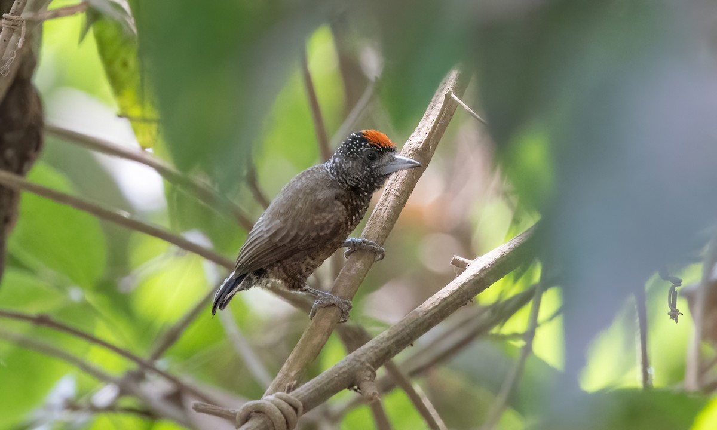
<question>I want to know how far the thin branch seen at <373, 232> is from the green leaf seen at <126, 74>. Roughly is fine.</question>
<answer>Measured in 3D, the distance from the thin branch seen at <373, 232> to the green leaf seen at <126, 74> is 12 centimetres.</answer>
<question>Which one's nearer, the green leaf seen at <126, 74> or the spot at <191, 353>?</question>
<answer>Between the green leaf seen at <126, 74> and the spot at <191, 353>, the one more in the foreground is the green leaf seen at <126, 74>.</answer>
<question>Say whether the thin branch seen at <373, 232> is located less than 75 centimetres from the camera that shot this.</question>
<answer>yes</answer>
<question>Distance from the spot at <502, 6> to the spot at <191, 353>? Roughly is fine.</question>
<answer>The spot at <191, 353> and the spot at <502, 6> are 41 centimetres apart.</answer>
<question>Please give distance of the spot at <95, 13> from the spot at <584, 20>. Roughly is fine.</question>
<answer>The 3D distance between the spot at <95, 13> and the spot at <584, 20> comes to 26 centimetres.</answer>
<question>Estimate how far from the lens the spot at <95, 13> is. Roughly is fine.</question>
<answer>From the look of it, the spot at <95, 13> is 41 centimetres from the camera.</answer>
